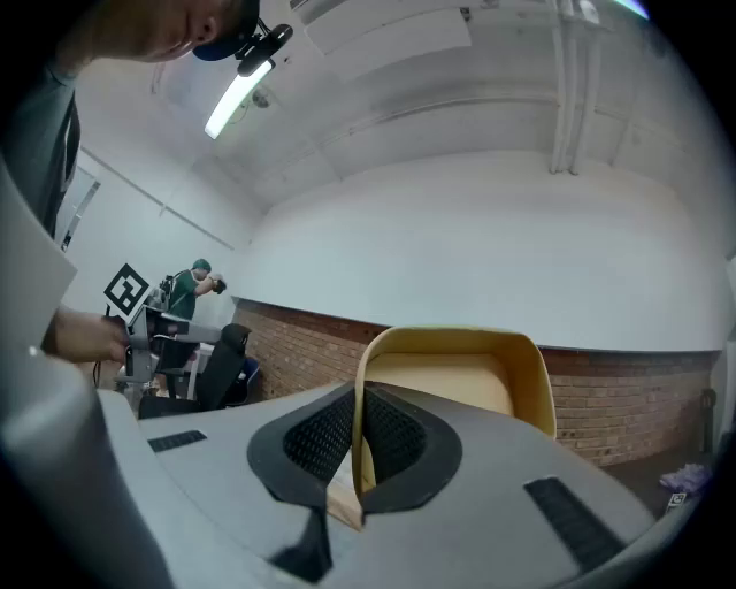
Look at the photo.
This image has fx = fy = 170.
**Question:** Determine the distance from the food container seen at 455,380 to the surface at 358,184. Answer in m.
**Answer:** 2.10 m

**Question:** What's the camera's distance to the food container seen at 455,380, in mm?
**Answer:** 130 mm

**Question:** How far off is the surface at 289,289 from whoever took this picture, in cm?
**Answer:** 160 cm

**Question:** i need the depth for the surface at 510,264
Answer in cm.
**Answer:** 83 cm

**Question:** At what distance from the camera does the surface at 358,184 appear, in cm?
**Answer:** 176 cm

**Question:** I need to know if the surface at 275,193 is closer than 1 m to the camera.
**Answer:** No

